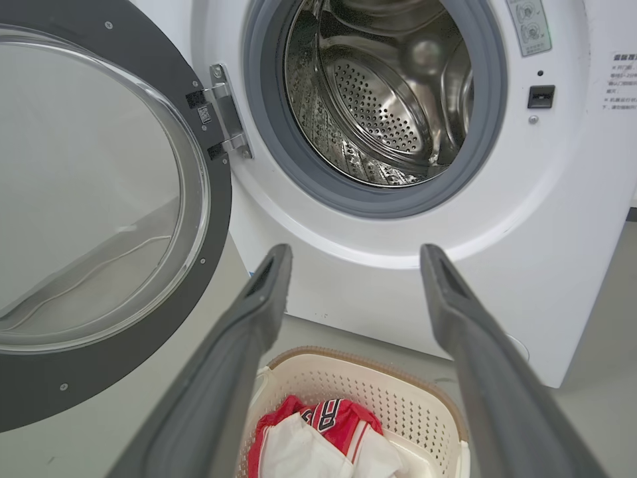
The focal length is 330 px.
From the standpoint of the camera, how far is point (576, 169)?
0.304 metres

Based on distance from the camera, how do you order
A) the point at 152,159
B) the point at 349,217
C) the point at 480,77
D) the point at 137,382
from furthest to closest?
the point at 137,382
the point at 349,217
the point at 152,159
the point at 480,77

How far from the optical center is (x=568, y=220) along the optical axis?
33.7cm

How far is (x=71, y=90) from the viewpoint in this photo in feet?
1.244

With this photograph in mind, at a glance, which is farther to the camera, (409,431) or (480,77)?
(409,431)

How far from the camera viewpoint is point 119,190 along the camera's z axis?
0.441m

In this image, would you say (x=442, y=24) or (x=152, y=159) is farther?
(x=442, y=24)

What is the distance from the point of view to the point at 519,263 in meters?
0.397

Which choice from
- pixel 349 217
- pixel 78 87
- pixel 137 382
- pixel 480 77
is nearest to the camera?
pixel 480 77

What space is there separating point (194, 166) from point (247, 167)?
4.04 inches

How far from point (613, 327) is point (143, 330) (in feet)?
2.729

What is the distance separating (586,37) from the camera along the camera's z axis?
249mm

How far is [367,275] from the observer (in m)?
0.550

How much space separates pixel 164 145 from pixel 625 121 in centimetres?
52.0

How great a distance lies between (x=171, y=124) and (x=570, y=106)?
1.521ft

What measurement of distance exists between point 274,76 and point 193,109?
0.402 ft

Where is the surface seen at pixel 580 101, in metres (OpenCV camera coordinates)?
(0.244, -0.129, 0.279)

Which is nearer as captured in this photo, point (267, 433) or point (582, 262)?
point (582, 262)

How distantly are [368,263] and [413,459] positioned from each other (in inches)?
11.96

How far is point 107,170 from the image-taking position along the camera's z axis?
1.394 ft

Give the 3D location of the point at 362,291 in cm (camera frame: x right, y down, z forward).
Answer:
(7.7, 9.3, 58.2)

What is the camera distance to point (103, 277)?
0.456 meters

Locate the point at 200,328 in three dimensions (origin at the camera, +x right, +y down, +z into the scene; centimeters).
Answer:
(-29.1, 21.9, 83.8)
